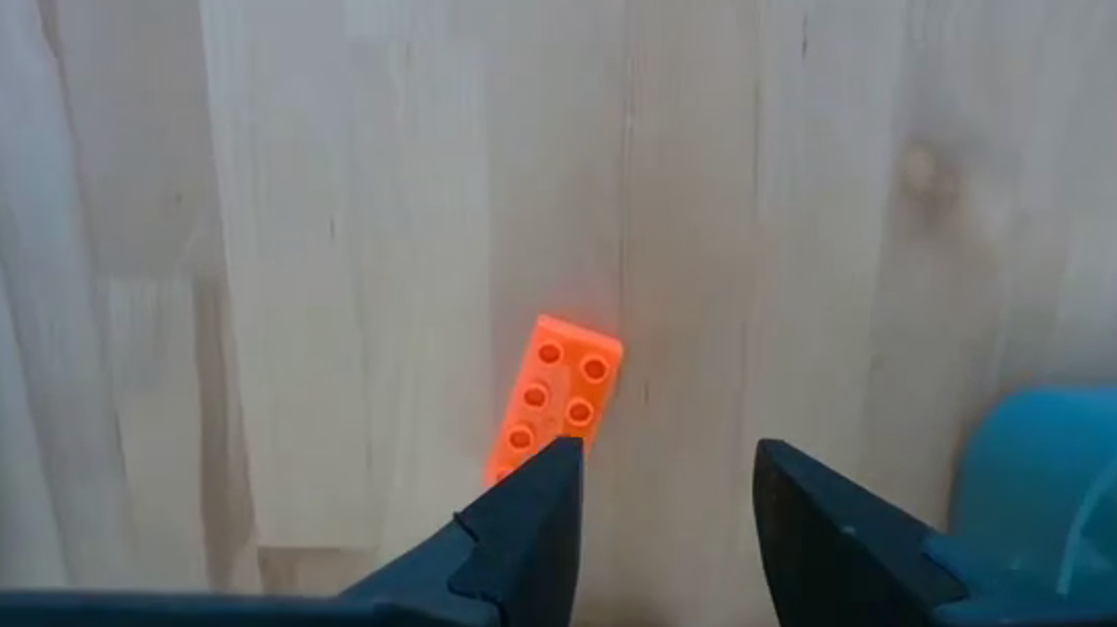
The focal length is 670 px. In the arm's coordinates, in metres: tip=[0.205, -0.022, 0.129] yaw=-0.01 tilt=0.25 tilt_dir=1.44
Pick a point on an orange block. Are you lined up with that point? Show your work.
Orange block: pixel (555, 397)
Where the gripper would land: (627, 364)
Offset right in the image ~ -0.026 m
Offset up in the image ~ -0.008 m
Image right, in the arm's axes = (cos(yaw), sin(yaw)) = (cos(-0.01), sin(-0.01)) = (1.000, -0.010)
Image up, in the arm's axes = (-sin(yaw), cos(yaw)) = (0.010, 1.000)
Move = offset right * image right + offset up * image up = -0.026 * (1.000, -0.010) + (-0.008) * (0.010, 1.000) = (-0.026, -0.008) m
Goal = tip + move = (0.205, -0.022) + (-0.026, -0.008) = (0.179, -0.030) m
Length of the move = sqrt((-0.026)**2 + (-0.008)**2) = 0.027 m
Lined up (within 0.02 m)? 0.027 >= 0.02, so no
